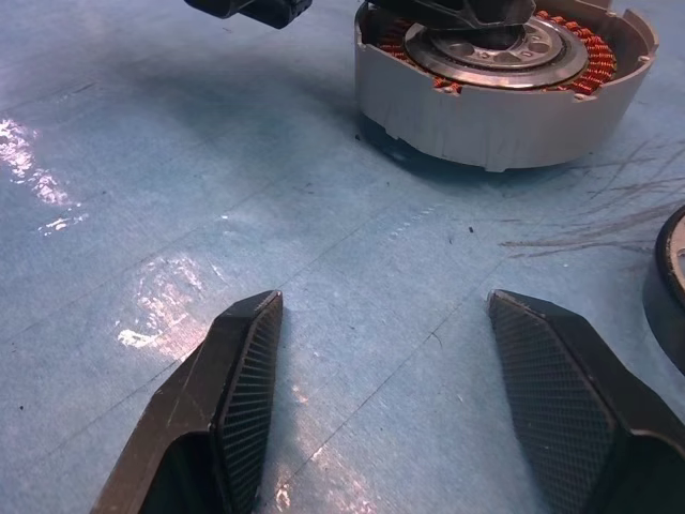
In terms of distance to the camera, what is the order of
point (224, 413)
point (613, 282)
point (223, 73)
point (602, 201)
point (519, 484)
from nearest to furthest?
point (224, 413), point (519, 484), point (613, 282), point (602, 201), point (223, 73)

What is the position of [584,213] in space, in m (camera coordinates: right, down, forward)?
(0.080, -0.014, 0.136)

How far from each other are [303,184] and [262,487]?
3.68 inches

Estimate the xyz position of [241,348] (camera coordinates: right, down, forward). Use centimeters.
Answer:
(-1.7, 1.6, 7.5)

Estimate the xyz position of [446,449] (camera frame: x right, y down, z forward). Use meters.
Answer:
(0.024, 0.042, 0.092)

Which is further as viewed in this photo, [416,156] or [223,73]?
[223,73]

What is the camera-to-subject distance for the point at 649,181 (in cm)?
14.6

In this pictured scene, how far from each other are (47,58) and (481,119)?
0.663 feet

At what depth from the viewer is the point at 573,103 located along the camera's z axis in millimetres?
113

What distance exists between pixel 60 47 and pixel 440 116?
0.194 metres

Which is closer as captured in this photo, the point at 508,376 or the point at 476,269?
the point at 508,376

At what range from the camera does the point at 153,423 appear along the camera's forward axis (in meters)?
0.061

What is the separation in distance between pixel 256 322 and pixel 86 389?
0.050 m

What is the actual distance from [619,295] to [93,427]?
0.454ft

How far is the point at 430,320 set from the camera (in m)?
0.111

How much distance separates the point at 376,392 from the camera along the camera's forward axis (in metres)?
0.100

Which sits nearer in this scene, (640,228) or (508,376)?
(508,376)

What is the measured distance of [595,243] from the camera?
0.128 metres

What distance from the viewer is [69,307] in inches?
4.53

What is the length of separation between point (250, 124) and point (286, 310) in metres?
0.085

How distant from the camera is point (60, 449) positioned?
0.093 meters

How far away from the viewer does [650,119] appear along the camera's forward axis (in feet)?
0.556

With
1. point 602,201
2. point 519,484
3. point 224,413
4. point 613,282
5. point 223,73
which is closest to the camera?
point 224,413
